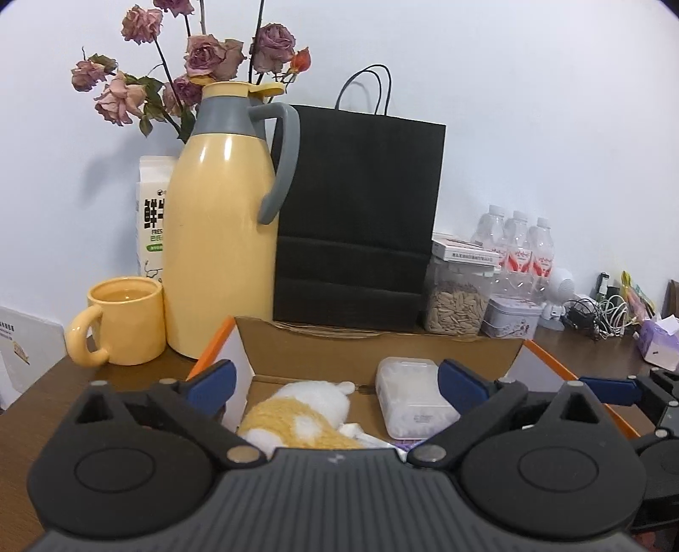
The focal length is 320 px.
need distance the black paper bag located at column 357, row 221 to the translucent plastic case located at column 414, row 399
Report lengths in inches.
Just about 11.0 in.
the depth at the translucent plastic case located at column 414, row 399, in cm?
About 25.1 cm.
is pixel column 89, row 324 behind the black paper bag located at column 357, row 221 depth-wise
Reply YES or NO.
NO
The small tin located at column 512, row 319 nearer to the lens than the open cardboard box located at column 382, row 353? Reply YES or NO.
NO
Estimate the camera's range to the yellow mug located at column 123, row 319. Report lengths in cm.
Depth: 27.5 cm.
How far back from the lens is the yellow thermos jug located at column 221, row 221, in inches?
Depth: 11.7 in.
